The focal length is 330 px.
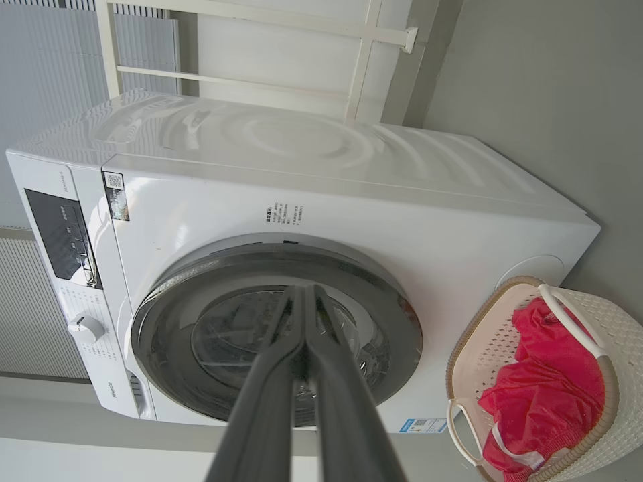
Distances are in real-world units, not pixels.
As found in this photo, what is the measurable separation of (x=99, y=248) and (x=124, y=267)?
0.04 m

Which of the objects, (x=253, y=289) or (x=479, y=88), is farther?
(x=479, y=88)

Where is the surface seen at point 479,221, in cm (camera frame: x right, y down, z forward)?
(20.2, -2.4, 44.3)

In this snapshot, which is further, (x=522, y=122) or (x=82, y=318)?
(x=522, y=122)

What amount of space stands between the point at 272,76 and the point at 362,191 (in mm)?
811

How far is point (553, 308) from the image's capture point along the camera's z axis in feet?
1.25

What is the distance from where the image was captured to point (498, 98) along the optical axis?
0.73 m

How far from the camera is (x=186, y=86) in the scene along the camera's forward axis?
103.5 centimetres

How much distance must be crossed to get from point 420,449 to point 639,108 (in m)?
0.95

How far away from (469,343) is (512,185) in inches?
10.21

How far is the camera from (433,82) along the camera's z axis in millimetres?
988

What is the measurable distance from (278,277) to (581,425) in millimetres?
392

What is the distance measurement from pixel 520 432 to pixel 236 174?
479 millimetres

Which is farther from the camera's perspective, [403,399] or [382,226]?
[403,399]

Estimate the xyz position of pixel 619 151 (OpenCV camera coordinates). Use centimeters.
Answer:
(40.7, -12.3, 47.0)

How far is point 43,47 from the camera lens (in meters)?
0.90

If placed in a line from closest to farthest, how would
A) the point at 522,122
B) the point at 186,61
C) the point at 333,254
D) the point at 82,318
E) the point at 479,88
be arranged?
the point at 333,254 < the point at 82,318 < the point at 522,122 < the point at 479,88 < the point at 186,61

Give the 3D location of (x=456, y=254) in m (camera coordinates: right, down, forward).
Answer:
(0.184, 0.018, 0.469)

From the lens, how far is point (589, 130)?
0.52 m

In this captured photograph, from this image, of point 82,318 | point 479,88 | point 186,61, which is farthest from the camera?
point 186,61

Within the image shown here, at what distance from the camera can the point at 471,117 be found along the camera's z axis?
2.701 ft

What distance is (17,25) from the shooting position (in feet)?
2.81

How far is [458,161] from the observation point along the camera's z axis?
0.59 metres
